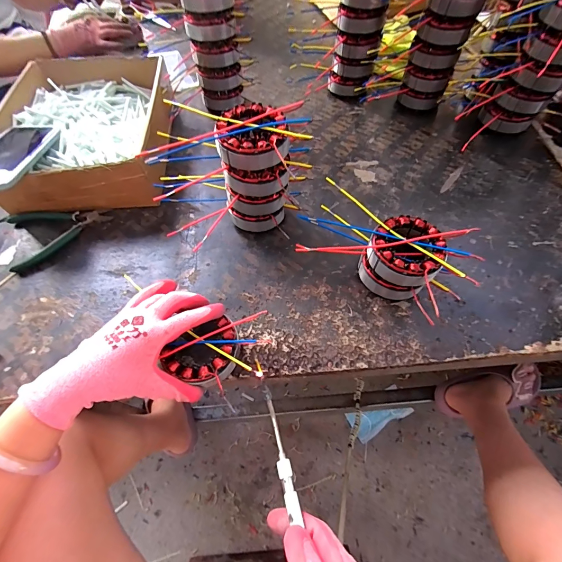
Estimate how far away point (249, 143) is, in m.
0.351
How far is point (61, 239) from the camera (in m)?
0.472
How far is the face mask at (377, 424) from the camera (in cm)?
82.9
